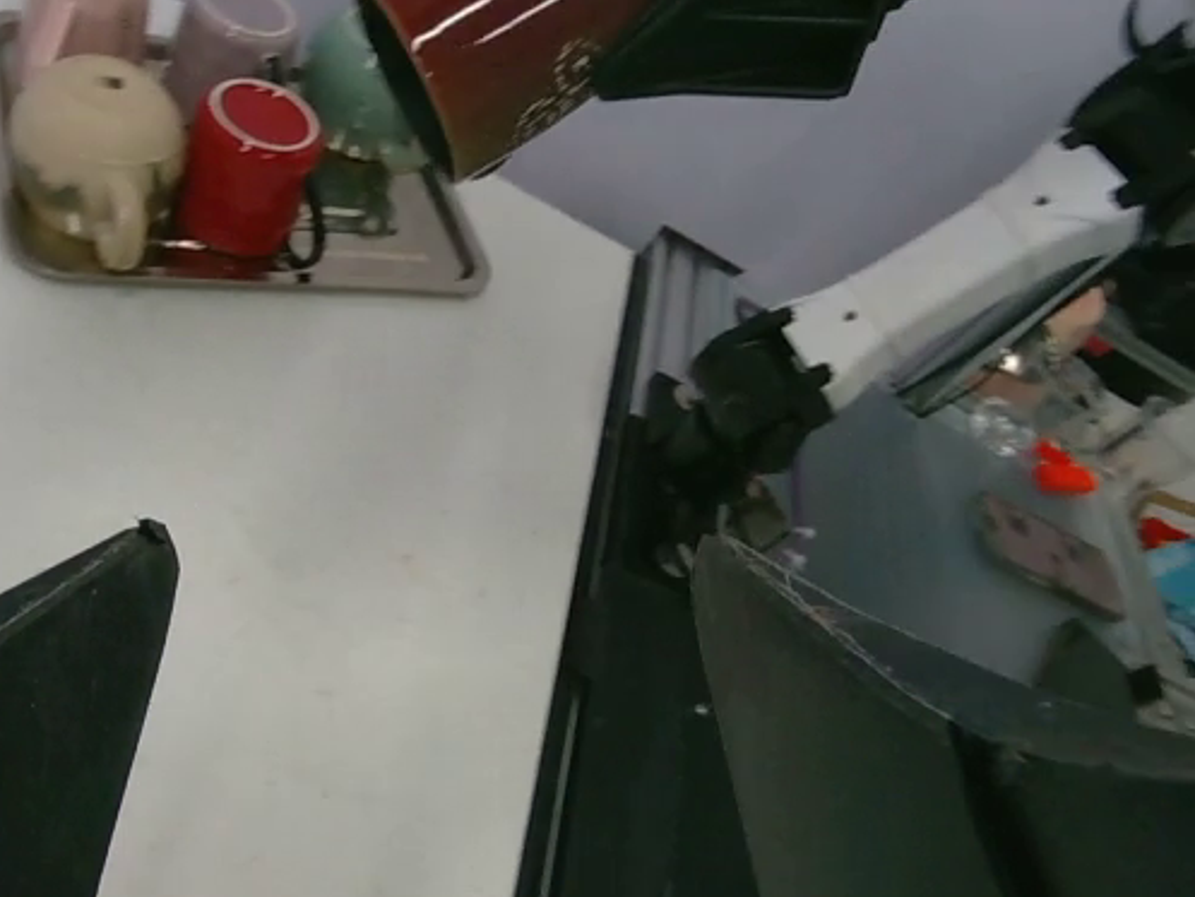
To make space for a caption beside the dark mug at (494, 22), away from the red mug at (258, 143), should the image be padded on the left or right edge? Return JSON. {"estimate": "right"}
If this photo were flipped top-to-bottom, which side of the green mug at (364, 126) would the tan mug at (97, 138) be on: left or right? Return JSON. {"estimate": "left"}
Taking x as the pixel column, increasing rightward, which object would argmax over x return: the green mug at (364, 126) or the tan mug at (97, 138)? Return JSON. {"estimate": "the green mug"}
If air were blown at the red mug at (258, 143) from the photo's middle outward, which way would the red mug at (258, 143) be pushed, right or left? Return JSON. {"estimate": "left"}
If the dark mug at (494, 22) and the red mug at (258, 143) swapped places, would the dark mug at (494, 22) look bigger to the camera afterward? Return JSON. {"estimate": "no"}
